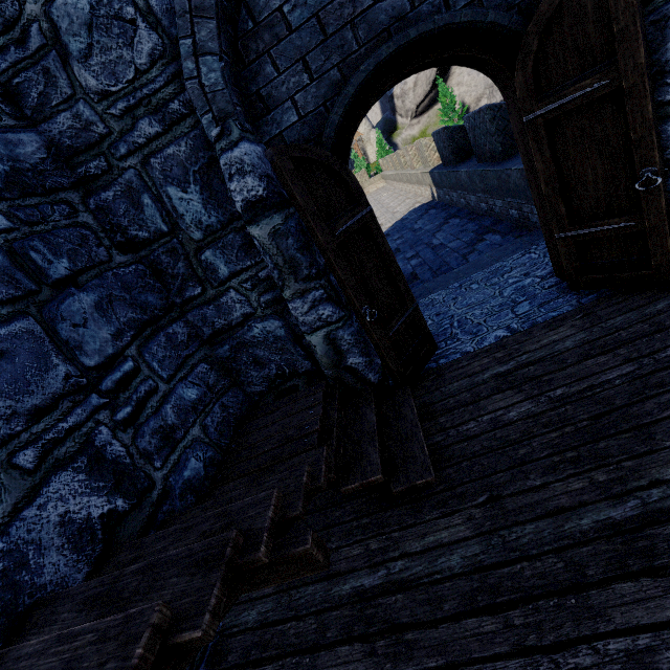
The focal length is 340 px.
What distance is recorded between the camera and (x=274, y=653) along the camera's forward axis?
82.6 inches

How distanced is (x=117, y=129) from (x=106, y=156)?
0.85 ft

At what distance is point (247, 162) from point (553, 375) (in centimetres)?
308

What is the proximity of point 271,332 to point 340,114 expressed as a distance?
84.7 inches

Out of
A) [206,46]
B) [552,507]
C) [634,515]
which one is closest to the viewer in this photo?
[634,515]

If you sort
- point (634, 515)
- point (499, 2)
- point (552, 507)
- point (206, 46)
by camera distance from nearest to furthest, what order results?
point (634, 515)
point (552, 507)
point (206, 46)
point (499, 2)

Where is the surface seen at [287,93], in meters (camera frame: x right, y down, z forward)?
(-0.43, -2.17, 3.01)

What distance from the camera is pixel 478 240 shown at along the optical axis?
6.53 m

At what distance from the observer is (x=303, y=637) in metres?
2.10

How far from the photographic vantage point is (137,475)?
236cm

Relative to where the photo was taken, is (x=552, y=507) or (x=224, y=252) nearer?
(x=552, y=507)

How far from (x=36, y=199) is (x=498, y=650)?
4.14 meters

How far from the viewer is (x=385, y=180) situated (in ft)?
92.2

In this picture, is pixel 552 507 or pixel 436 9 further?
pixel 436 9

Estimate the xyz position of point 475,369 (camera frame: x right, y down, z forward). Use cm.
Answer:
(141, 34, 336)

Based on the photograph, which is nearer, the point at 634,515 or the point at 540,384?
the point at 634,515

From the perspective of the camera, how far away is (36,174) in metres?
2.67

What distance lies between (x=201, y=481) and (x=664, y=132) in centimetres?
458

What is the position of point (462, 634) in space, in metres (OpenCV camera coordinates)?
(0.65, 1.54, 1.72)

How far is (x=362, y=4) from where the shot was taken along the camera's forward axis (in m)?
2.73

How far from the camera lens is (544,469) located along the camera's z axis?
2.20m

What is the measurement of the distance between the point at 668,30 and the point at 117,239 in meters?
4.46

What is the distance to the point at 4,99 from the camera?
2.62m
